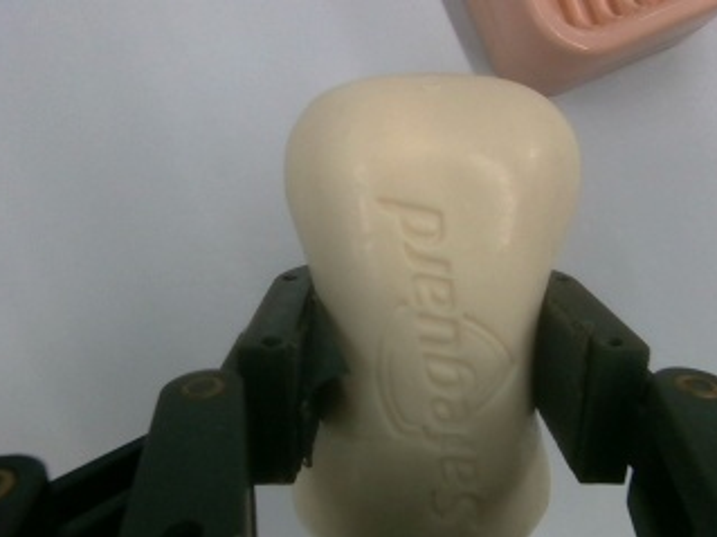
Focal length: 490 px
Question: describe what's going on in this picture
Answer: a dark two-fingered gripper has its jaws on either side of a cream-coloured bar with a narrow waist. it's over a plain, pale surface. part of a glossy pink object with ridges shows in the top right corner.

Question: Please compare the pink dish located at column 585, row 39 and point column 304, row 23 and say which is nearer to the camera. Answer in a sentence.
Answer: Pretty sure it's the pink dish located at column 585, row 39.

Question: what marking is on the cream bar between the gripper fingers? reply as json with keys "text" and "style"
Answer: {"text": "safeguard", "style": "molded into the surface"}

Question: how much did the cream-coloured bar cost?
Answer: can't tell from the photo

